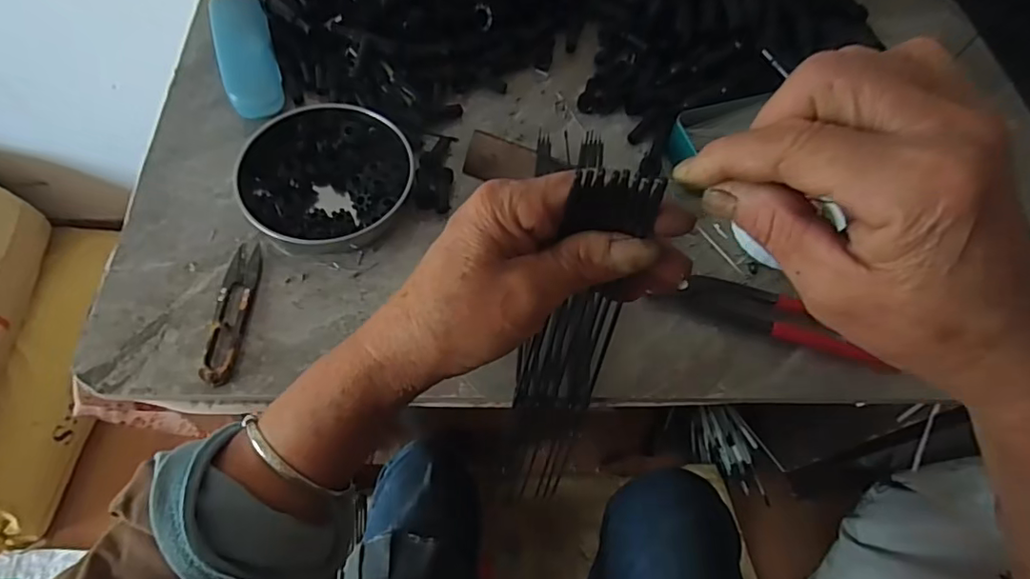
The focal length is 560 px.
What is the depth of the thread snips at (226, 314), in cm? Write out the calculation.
Opposite edges: (251, 242), (212, 386)
Real size ~ 11.2 cm
Size in the image = sqrt((251 - 212)**2 + (386 - 242)**2) = 149 px
Distance from the camera = focal length * real size / size in the image = 560 * 11.2 / 149 = 42.1 cm
